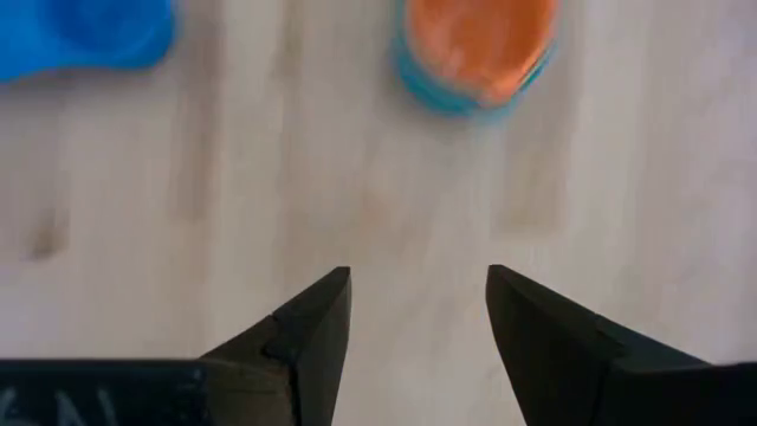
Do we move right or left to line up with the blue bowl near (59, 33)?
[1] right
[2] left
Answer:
[2] left
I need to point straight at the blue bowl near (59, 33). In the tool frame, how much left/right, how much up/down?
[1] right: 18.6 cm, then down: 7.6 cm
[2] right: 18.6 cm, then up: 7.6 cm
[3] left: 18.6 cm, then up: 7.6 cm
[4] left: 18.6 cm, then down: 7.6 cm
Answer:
[3] left: 18.6 cm, then up: 7.6 cm
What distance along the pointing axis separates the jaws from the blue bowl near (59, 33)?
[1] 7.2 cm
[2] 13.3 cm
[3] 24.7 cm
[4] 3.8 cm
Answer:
[2] 13.3 cm
